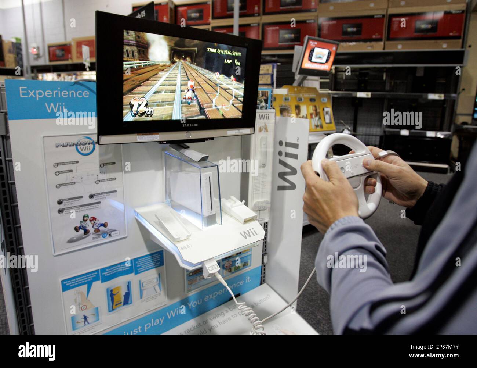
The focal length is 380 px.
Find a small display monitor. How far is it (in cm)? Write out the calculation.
Position in the image: (171, 81)
Opposite edges: (97, 74), (256, 90)
Span in pixels = √((256 − 97)² + (90 − 74)²) = 160 px
Physical span ≈ 49.7 cm
Depth = focal length × physical span ÷ span in pixels = 380 × 49.7 ÷ 160 = 118.0 cm
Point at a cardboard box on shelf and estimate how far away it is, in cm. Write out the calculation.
Position in the image: (425, 28)
Opposite edges: (386, 32), (464, 22)
Span in pixels = √((464 − 386)² + (32 − 22)²) = 79 px
Physical span ≈ 77.3 cm
Depth = focal length × physical span ÷ span in pixels = 380 × 77.3 ÷ 79 = 371.8 cm
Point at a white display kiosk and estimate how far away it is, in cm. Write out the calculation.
Position in the image: (140, 243)
Opposite edges: (16, 178), (312, 329)
Span in pixels = √((312 − 16)² + (329 − 178)²) = 332 px
Physical span ≈ 114.3 cm
Depth = focal length × physical span ÷ span in pixels = 380 × 114.3 ÷ 332 = 130.8 cm
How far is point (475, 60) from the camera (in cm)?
429.2
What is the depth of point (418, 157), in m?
4.165
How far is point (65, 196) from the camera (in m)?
1.185
